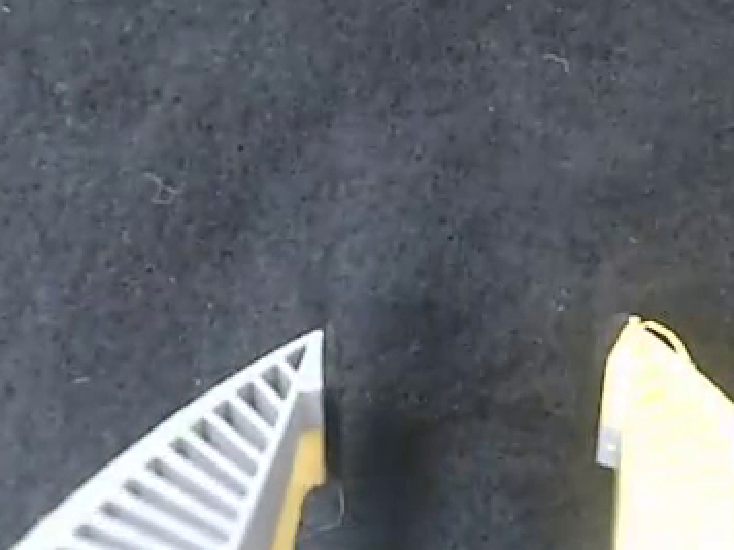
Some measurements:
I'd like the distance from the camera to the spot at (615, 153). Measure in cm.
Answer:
13 cm
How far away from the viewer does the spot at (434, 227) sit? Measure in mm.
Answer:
136 mm
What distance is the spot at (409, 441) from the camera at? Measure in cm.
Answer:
14 cm
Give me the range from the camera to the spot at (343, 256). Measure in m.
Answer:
0.14 m
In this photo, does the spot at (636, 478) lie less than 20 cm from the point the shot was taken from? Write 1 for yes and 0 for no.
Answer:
1
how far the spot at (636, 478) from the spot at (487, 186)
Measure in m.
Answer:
0.05 m
